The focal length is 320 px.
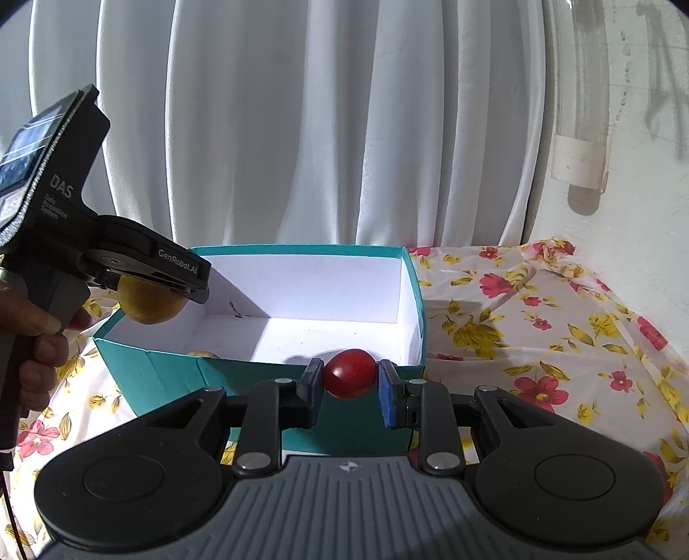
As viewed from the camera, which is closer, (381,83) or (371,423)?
(371,423)

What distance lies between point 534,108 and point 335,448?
0.667 meters

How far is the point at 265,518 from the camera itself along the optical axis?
0.041 meters

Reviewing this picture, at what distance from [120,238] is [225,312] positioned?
1.061ft

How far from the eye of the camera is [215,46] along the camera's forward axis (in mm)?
361

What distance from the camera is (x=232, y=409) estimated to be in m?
0.084

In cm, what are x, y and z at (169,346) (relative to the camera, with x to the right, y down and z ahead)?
(-22.2, 7.0, 35.1)

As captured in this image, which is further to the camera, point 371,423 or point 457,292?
point 457,292

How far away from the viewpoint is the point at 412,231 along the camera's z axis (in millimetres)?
606

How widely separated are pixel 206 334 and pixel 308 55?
46.0 centimetres

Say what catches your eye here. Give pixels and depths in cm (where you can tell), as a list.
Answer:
- white pipe [581,163]: 38.9 cm
- yellow fruit [150,303]: 21.3 cm
- yellowish fruit [202,354]
- small red fruit [350,374]: 12.7 cm

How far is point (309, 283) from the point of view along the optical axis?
15.95 inches

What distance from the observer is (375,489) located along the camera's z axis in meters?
0.049

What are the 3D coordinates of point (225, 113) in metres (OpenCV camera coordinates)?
(-0.199, -0.283, 0.433)

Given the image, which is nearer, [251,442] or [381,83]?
[251,442]

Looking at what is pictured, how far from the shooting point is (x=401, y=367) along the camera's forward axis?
177mm

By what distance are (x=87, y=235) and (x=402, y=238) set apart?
1.798 feet

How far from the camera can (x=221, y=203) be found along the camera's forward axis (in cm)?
51.0
